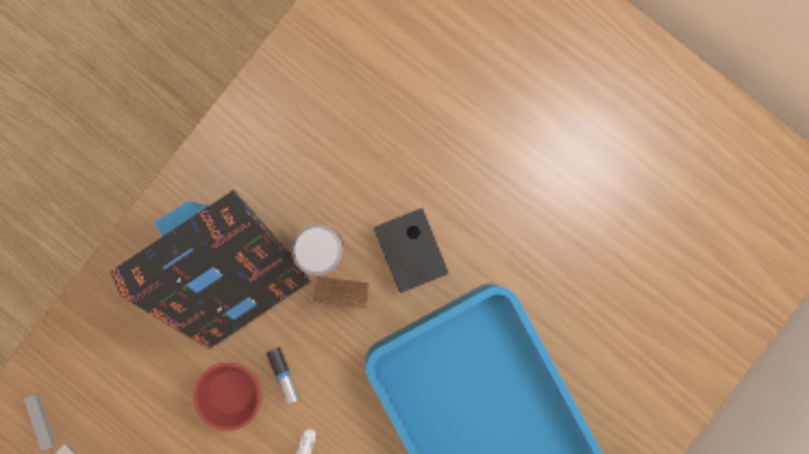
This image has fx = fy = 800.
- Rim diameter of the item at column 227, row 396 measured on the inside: 70 millimeters
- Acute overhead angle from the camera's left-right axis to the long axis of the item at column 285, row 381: 68°
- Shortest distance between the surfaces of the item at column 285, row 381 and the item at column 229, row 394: 22 millimeters
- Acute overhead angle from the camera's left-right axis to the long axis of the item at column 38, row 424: 71°
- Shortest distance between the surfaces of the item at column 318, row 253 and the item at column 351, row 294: 9 millimeters
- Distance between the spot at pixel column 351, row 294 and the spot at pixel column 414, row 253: 88 millimeters
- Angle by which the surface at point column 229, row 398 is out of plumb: 89°
